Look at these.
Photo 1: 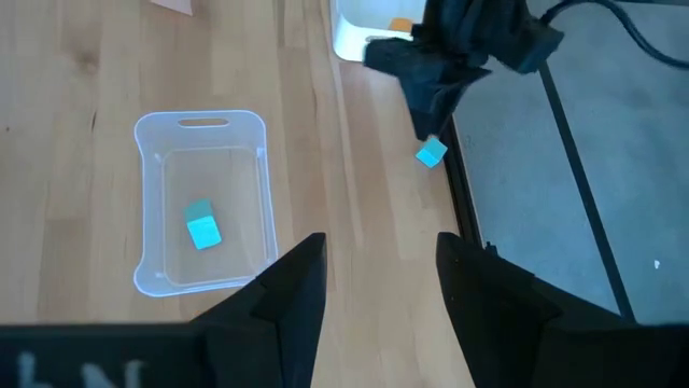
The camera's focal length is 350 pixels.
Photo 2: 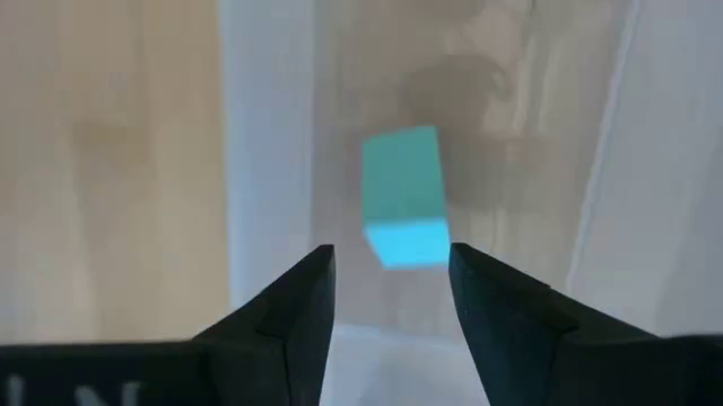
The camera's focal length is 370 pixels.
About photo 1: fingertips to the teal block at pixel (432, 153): 44.2 cm.
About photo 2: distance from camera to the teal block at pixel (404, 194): 12.9 cm.
